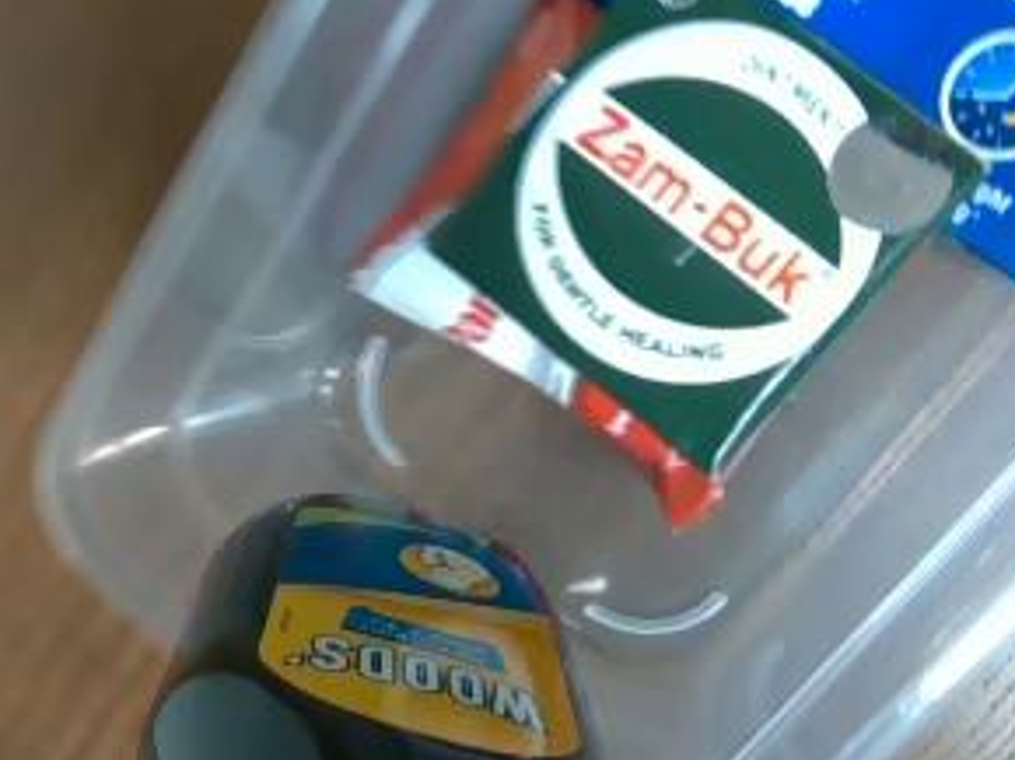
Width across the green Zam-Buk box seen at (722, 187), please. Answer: 5.9 cm
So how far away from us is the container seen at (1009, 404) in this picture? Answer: 23.2 cm
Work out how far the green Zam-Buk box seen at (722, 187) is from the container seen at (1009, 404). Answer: 9.8 cm
